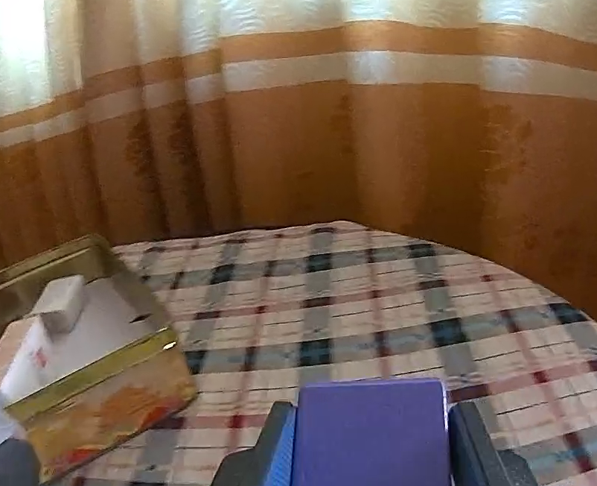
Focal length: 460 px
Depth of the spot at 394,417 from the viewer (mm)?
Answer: 103 mm.
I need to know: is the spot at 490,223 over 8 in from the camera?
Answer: Yes.
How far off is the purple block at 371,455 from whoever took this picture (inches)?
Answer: 3.8 in.
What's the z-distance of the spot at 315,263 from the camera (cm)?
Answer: 37.0 cm.
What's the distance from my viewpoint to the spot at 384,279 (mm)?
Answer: 331 mm.
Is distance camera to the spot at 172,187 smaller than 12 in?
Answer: No.
